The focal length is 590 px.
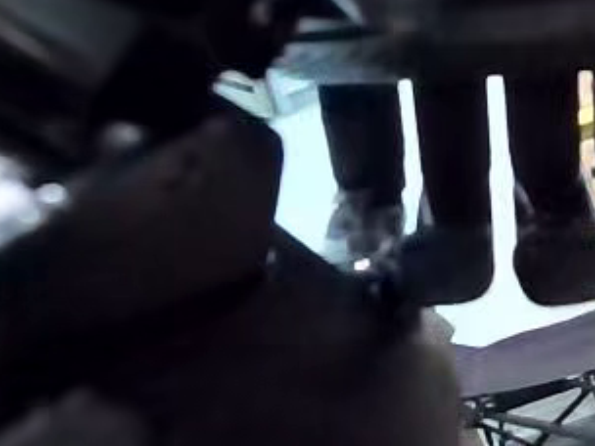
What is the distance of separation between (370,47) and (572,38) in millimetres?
22

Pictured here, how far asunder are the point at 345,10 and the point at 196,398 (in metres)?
0.04

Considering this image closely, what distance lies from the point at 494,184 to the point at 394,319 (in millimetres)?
40

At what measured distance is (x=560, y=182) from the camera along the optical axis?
3.81 inches

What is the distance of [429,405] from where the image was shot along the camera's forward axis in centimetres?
7.7

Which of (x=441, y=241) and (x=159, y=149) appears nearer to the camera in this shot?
(x=159, y=149)

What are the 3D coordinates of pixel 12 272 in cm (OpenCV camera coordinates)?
(-2.1, 0.4, 5.3)

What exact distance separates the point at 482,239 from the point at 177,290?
49 mm

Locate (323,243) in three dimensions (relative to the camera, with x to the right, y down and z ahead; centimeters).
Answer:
(0.4, 0.3, 9.4)

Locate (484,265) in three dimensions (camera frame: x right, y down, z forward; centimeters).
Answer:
(2.9, 0.7, 9.1)

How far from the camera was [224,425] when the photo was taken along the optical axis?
6.6cm

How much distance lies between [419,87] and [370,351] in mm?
38

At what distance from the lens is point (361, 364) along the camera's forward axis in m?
0.07

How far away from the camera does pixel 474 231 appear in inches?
3.58

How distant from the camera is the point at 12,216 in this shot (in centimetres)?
5.1

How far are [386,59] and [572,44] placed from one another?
2.1 cm

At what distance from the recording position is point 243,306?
7.0cm

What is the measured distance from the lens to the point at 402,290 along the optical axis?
8.6 centimetres

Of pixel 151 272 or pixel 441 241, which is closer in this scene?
pixel 151 272

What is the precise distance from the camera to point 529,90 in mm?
91

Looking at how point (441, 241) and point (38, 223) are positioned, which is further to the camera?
point (441, 241)
